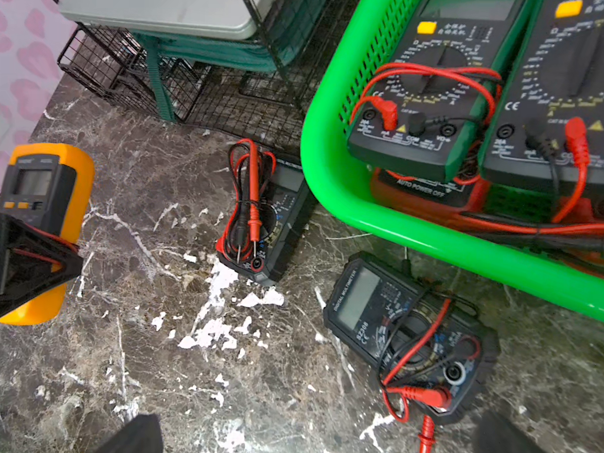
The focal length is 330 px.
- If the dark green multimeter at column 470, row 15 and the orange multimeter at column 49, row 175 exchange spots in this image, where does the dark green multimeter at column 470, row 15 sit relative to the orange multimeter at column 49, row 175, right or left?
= left
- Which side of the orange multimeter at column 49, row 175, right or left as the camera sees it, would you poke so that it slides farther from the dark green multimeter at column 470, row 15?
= right
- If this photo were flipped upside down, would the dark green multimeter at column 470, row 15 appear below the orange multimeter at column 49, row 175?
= yes
